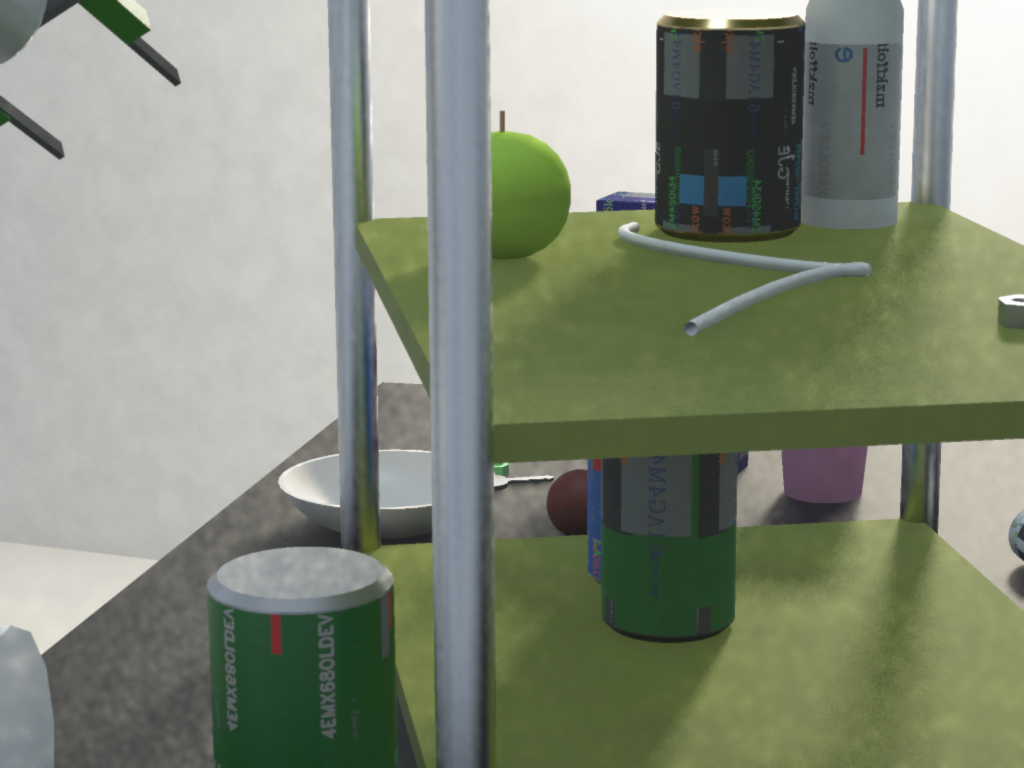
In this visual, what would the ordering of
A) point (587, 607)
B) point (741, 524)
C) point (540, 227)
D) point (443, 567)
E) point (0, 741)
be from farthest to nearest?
point (741, 524) > point (587, 607) > point (540, 227) > point (443, 567) > point (0, 741)

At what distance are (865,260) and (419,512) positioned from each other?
321 mm

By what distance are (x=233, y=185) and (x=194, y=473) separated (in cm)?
51.5

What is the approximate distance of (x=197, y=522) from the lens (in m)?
4.013

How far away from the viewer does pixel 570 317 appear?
3.197ft

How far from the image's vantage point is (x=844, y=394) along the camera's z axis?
0.840 meters

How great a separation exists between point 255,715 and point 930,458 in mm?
526

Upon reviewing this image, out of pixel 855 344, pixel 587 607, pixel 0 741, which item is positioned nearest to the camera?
pixel 0 741

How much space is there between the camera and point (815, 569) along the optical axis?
1.222m

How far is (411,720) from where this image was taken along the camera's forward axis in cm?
102.3

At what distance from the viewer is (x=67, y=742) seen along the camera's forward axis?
103.3 centimetres

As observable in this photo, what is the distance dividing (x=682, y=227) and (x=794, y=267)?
0.099 m

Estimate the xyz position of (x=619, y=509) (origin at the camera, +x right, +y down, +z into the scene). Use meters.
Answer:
(0.051, 0.060, 1.105)

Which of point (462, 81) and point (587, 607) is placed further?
point (587, 607)

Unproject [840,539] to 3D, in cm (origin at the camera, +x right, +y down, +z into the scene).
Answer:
(18.1, 8.6, 127.3)

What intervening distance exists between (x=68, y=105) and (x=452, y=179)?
326.3 centimetres

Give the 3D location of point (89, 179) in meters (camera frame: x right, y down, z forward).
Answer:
(-0.721, -0.349, 3.939)

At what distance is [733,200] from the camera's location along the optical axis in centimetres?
113.7

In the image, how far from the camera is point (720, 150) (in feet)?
3.714

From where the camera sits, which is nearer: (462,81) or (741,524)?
(462,81)

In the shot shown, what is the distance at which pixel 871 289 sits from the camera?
1.029 metres

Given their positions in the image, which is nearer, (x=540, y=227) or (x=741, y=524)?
(x=540, y=227)

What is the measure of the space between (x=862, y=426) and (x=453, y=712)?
6.96 inches
